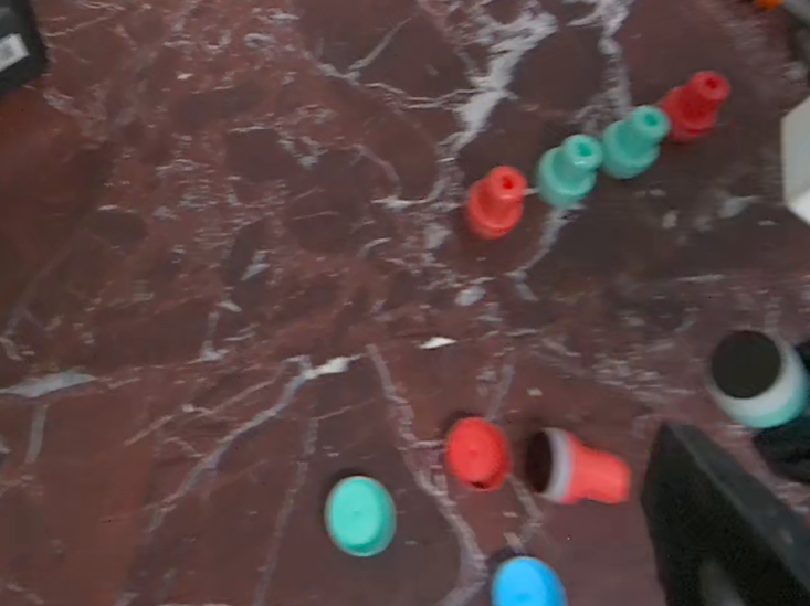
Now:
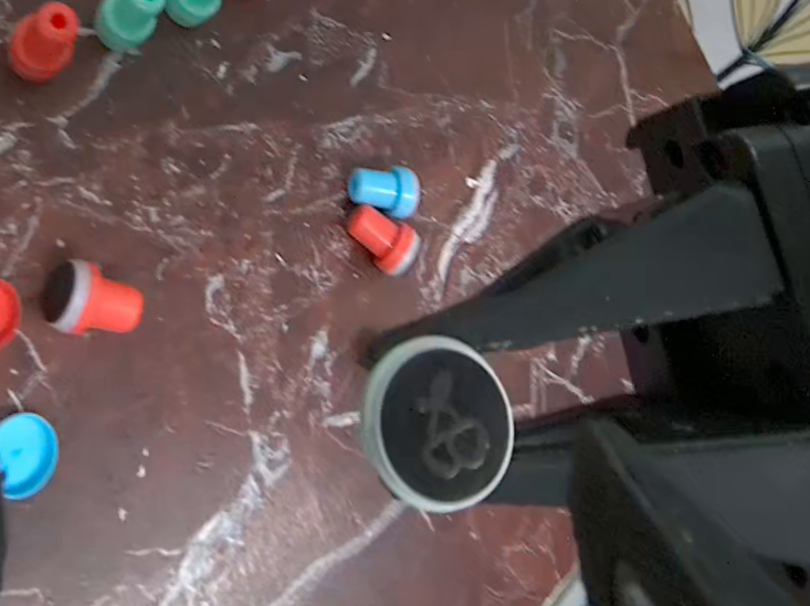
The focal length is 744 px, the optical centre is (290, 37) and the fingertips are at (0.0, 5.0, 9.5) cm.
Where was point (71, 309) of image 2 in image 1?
[557, 480]
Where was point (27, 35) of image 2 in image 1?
[480, 198]
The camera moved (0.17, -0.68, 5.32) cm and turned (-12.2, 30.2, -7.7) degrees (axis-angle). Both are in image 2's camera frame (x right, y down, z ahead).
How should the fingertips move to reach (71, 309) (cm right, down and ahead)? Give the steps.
Match in image 1: (557, 480)
Lens distortion: small, but non-square pixels can throw off triangulation
Estimated depth: about 29.0 cm
Right of the camera: about -8.6 cm
Down from the camera: about 9.9 cm
From the fingertips = (right, down, depth) - fingertips = (-8.6, 9.9, 29.0) - (0.0, 5.0, 9.5) = (-8.6, 4.9, 19.5) cm
Between the fingers? no
